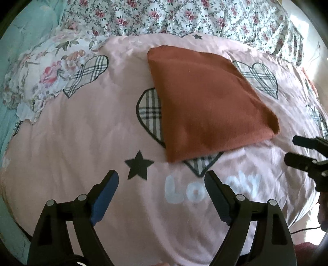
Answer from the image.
From the rust-brown fuzzy garment near <205, 98>, how far is the pink duvet near <81, 133>? Tell me briefly.
0.258 meters or so.
What's the z-distance of the pink duvet near <81, 133> from the camera? Tell me briefly.
0.226 meters.
Which one is closer up, the rust-brown fuzzy garment near <205, 98> or the spot at <140, 54>? Tell me briefly.
The rust-brown fuzzy garment near <205, 98>.
Please tell me whether the spot at <185, 127> or the spot at <80, 57> is farther from the camera. Tell me briefly.
The spot at <80, 57>.
From the camera, how far is the spot at <258, 111>? Answer in a sentence.
That's 0.218 meters.
So how far away from us is the spot at <234, 128> in this picture? Answer in a sentence.
The depth is 0.198 meters.
